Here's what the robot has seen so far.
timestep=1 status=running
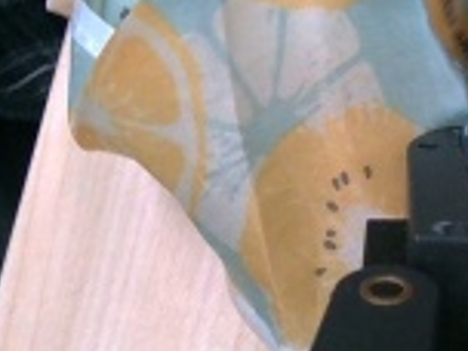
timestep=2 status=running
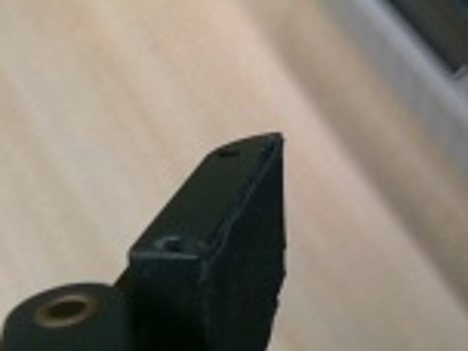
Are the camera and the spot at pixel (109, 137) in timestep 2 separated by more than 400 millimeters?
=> nope
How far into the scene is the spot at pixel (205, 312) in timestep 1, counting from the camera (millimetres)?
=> about 160 millimeters
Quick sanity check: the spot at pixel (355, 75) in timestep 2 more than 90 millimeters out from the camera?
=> yep
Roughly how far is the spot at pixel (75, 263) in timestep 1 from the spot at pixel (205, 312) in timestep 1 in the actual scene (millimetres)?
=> about 34 millimeters
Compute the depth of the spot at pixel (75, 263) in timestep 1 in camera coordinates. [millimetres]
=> about 172 millimeters
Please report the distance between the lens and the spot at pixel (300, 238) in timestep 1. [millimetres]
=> about 112 millimeters
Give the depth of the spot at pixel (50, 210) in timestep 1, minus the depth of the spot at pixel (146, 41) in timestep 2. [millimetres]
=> -35 millimeters
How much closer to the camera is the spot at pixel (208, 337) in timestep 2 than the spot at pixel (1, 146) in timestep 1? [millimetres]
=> 162 millimeters
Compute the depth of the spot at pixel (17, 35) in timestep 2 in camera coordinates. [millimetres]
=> about 221 millimeters
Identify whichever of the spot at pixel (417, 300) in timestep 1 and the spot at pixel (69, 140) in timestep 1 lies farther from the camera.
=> the spot at pixel (69, 140) in timestep 1
